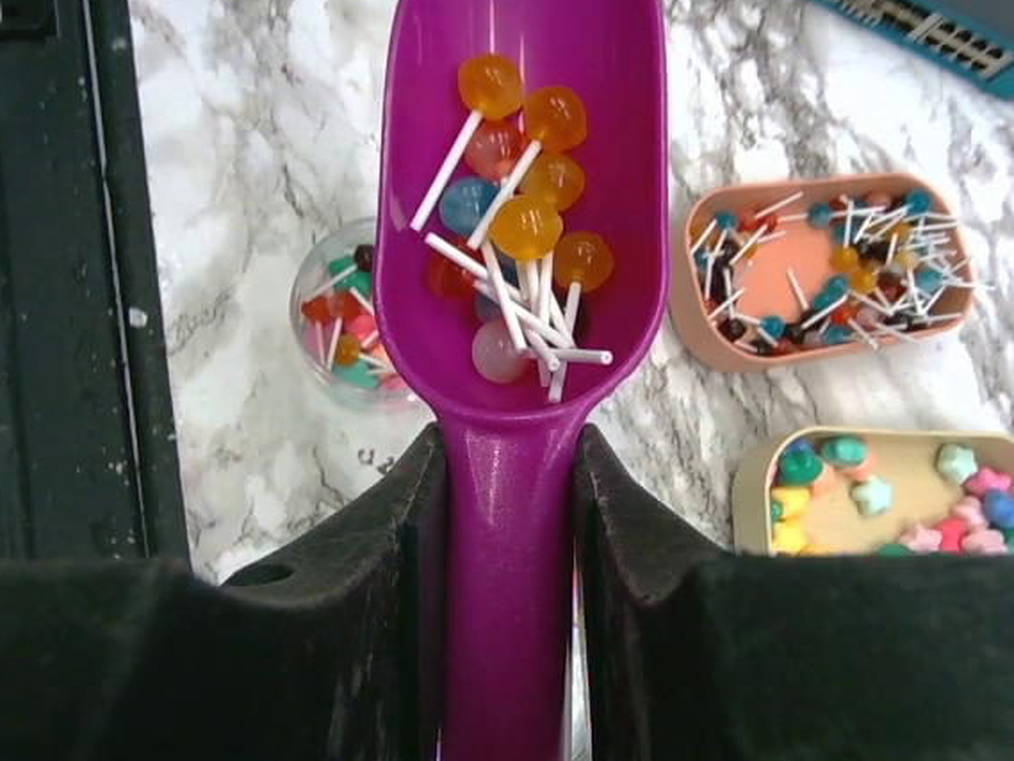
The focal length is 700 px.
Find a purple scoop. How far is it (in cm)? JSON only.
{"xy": [576, 18], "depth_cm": 15.7}
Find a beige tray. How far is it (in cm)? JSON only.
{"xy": [925, 496], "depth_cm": 41.9}
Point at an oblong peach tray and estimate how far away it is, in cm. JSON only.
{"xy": [802, 250], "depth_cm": 43.8}
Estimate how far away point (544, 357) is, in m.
0.137
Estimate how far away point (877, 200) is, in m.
0.435
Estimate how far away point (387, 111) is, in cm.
14.3
